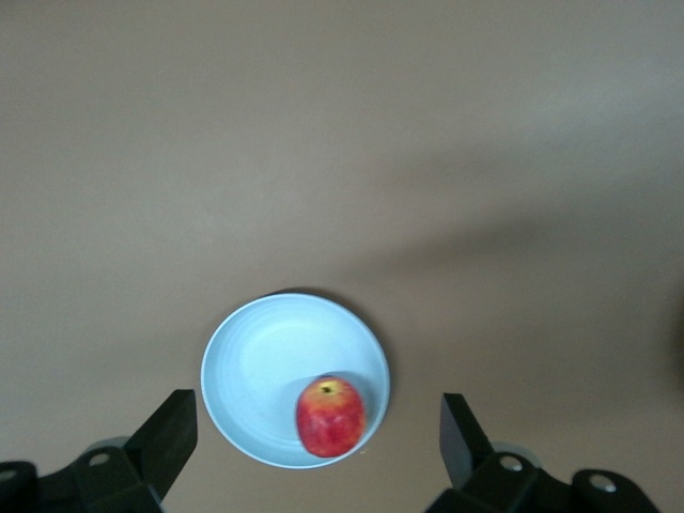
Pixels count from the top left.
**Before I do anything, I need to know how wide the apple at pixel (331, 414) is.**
6.7 cm

